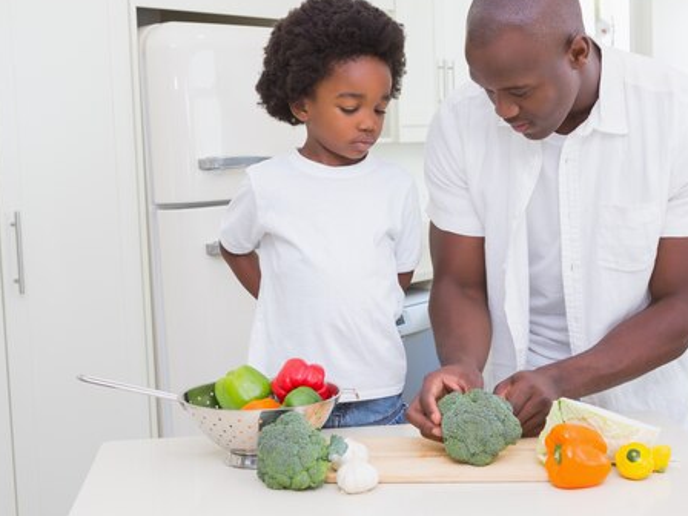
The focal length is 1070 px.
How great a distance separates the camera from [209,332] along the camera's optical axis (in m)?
3.15

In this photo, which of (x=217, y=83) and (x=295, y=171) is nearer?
(x=295, y=171)

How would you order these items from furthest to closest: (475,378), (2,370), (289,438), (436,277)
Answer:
(2,370), (436,277), (475,378), (289,438)

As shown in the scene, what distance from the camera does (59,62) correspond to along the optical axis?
2.96m

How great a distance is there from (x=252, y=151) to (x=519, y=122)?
5.87 feet

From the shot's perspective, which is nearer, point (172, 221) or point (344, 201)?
point (344, 201)

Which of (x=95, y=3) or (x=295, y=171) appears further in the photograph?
(x=95, y=3)

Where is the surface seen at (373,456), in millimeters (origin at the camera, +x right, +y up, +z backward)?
(38, -254, -1369)

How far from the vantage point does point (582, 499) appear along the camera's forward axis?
3.95 ft

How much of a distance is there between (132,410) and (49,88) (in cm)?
95

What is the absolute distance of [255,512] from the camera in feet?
3.96

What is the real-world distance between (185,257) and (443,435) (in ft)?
6.16

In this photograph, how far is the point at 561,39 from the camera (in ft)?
4.77

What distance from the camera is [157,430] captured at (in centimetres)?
319

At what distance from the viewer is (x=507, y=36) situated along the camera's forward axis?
142 centimetres

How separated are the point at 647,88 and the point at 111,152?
6.02 ft

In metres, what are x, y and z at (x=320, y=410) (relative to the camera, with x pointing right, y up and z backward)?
(-0.03, -0.20, -1.38)

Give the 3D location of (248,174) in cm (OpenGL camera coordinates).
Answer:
(-18, 15, -198)

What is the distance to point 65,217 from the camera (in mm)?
2982

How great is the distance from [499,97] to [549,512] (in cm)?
59

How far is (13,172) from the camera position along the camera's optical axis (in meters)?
2.87

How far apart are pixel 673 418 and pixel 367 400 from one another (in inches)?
19.9

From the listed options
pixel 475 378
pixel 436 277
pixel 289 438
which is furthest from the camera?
pixel 436 277
